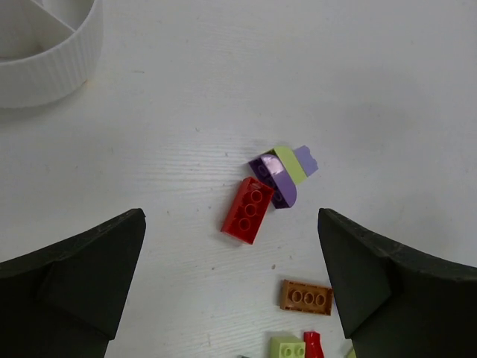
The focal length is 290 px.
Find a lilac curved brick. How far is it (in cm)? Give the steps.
Location: (307, 160)
Edges: (299, 147), (313, 172)
Span in the image = sqrt((313 - 299)^2 + (172 - 147)^2) = 29 px
Physical span: about 3.2 cm
Depth = focal length * physical span / span in the image = 290 * 3.2 / 29 = 32.0 cm
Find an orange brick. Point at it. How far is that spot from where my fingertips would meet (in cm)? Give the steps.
Where the fingertips would meet: pixel (229, 215), depth: about 14.9 cm
Orange brick: pixel (302, 297), depth: about 32.5 cm
Forward = object depth - fingertip depth = 32.5 - 14.9 = 17.6 cm
Right of the fingertips: about 7.5 cm
Down from the fingertips: about 11.2 cm
Distance = sqrt(forward^2 + right^2 + down^2) = sqrt(17.6^2 + 7.5^2 + 11.2^2) = 22.2 cm
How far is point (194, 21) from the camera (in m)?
0.330
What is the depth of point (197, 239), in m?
0.298
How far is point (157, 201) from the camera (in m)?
0.288
